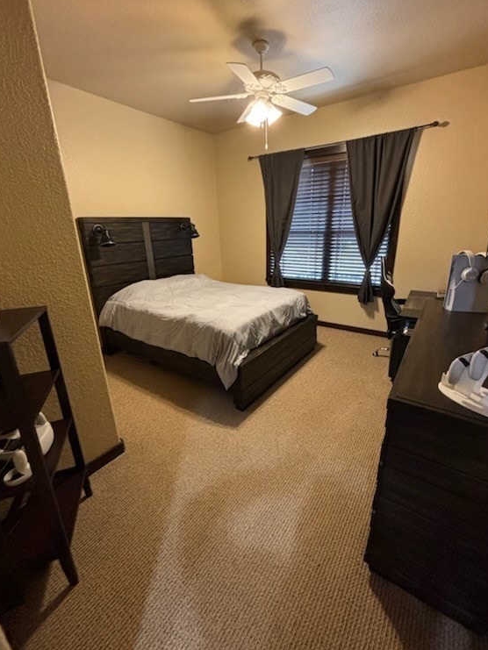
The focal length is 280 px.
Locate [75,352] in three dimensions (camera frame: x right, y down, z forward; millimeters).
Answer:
(-895, 140, 1536)

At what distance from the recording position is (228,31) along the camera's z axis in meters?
1.89

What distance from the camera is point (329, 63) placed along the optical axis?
2305mm

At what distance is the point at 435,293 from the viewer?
2890 mm

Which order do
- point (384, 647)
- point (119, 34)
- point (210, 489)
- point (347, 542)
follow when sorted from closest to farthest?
point (384, 647), point (347, 542), point (210, 489), point (119, 34)

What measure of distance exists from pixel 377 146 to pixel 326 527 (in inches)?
135

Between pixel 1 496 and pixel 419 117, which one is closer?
pixel 1 496

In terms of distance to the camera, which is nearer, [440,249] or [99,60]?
[99,60]

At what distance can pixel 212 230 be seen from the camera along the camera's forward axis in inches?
174

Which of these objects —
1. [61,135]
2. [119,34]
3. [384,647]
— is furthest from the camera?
[61,135]

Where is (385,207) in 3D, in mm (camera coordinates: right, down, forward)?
(1565, -1302, 3026)

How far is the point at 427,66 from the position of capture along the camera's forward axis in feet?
7.71

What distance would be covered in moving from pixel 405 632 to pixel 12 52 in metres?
2.64

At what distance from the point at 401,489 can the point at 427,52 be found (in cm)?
313

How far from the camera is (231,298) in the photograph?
2.86 metres

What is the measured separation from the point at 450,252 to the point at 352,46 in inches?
82.5

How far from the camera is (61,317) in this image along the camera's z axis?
4.74 ft

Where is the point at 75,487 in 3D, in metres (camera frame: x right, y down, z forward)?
(-0.81, 0.78, 1.41)

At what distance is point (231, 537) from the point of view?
1.37 m

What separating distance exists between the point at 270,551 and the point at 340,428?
0.96 meters

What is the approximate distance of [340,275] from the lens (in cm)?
367

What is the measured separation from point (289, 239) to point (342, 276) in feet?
2.96

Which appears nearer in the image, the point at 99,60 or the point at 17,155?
the point at 17,155
